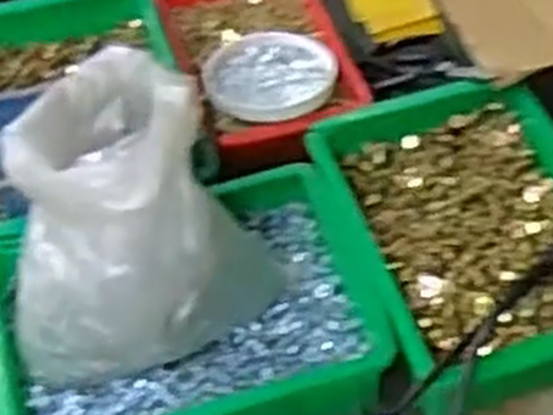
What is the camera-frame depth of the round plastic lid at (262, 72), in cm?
86.1
